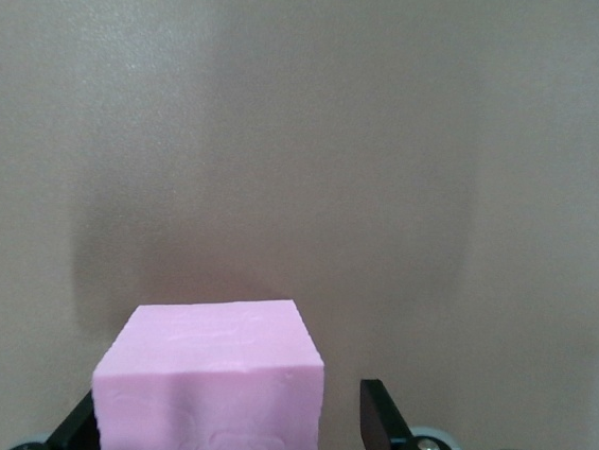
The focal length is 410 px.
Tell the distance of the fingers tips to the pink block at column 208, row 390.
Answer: ~5.9 centimetres
